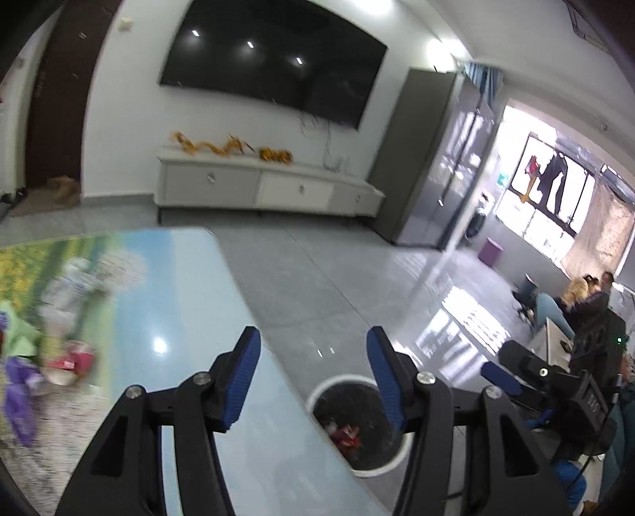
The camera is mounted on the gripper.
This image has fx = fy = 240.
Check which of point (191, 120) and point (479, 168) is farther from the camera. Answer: point (479, 168)
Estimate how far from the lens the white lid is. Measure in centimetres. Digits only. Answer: Not found.
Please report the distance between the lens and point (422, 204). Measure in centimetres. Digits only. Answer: 196.9
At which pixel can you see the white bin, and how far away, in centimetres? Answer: (364, 433), 52.1 centimeters
